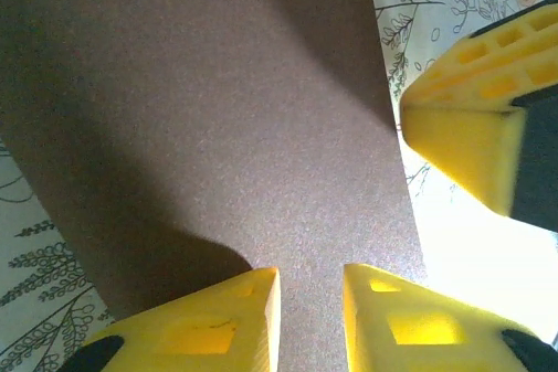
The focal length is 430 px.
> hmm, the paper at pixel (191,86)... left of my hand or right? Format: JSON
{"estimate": "left"}
